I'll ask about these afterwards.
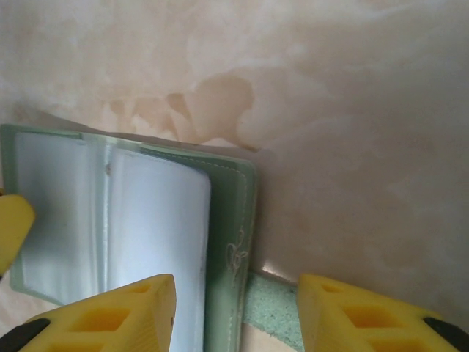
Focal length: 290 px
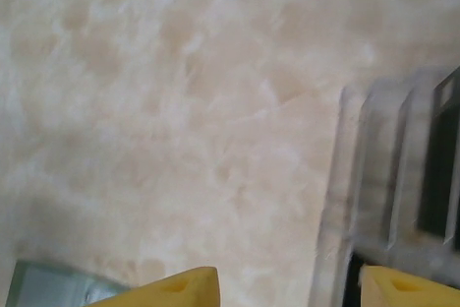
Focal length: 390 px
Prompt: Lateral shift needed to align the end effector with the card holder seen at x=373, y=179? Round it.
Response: right: 6 centimeters

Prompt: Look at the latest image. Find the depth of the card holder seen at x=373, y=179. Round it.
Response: approximately 28 centimeters

